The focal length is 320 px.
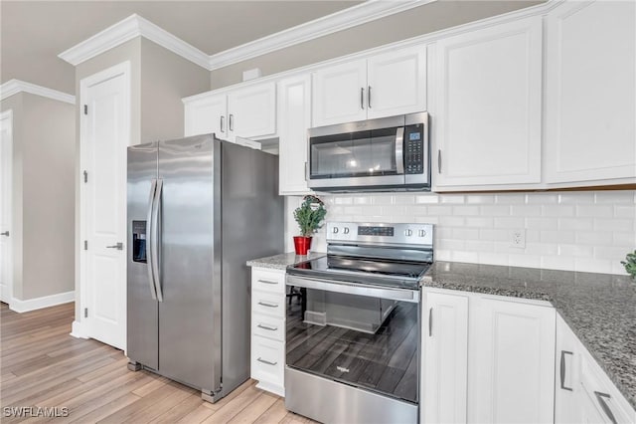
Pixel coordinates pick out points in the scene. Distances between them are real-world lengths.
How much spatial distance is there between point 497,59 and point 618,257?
1.24 metres

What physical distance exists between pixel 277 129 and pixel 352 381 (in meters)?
1.77

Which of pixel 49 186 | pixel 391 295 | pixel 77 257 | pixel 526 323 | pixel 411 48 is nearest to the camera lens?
pixel 526 323

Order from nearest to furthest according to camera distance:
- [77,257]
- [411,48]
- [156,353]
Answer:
[411,48]
[156,353]
[77,257]

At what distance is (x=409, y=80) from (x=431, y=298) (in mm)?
1286

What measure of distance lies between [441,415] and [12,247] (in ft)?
16.9

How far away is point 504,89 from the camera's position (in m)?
1.71

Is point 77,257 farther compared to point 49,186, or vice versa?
point 49,186

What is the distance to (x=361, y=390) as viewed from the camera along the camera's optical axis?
172cm

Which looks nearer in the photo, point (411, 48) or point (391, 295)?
point (391, 295)

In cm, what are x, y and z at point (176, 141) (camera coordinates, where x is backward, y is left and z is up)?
(-217, 97, 48)

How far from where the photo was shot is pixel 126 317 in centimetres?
252

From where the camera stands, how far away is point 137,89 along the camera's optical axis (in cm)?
265

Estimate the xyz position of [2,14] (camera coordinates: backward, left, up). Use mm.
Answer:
(-2500, 2487, 1555)

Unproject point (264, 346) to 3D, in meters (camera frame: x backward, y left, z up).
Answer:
(-2.14, 0.36, -0.91)

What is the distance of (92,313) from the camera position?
300 cm

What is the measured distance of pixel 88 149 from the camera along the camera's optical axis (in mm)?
3020

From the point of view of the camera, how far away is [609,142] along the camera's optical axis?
141 centimetres

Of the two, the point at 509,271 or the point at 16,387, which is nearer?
the point at 509,271

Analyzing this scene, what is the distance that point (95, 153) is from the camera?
2.97m

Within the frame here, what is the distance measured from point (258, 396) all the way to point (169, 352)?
0.70m

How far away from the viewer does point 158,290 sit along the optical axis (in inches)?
87.4

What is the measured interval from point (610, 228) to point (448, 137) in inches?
38.5
